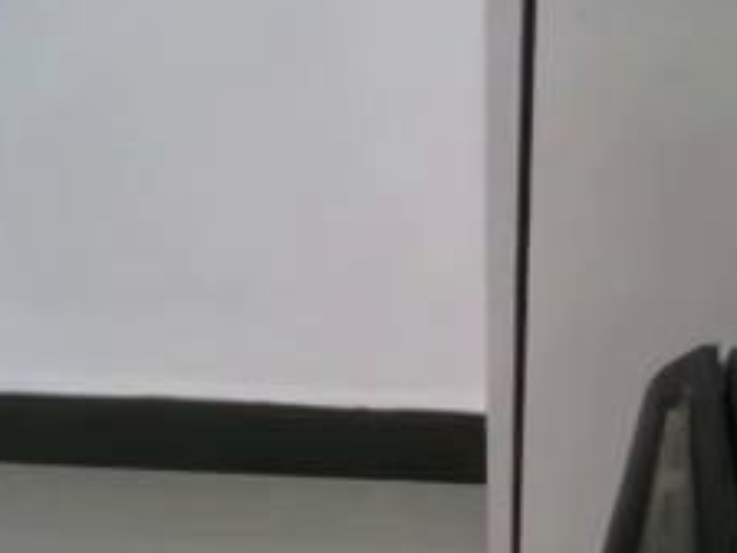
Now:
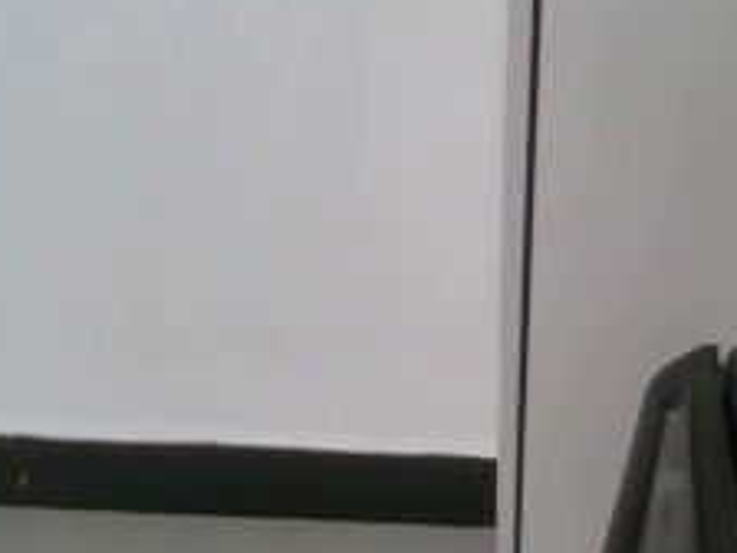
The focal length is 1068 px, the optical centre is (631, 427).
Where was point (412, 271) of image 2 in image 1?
[390, 207]
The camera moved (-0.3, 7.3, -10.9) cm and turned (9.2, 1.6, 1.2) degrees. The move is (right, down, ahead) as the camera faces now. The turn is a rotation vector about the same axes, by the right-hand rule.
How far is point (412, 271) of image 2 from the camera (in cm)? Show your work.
Same point in image 1: (390, 207)
Lens distortion: small
Corrected for the turn = (390, 207) rotated by (-9.2, -1.6, -1.2) degrees = (361, 386)
Parallax in y = 386 - 271 = 115 px
Pixels from centre = 386 - 427 = -41 px
Depth = (focal length · move down - pixels from centre · move ahead) / parallax = (1068 · 7.3 - (-41) · (-10.9)) / 115 = (7796.4 - 446.9) / 115 = 7349.5 / 115 = 63.9 cm
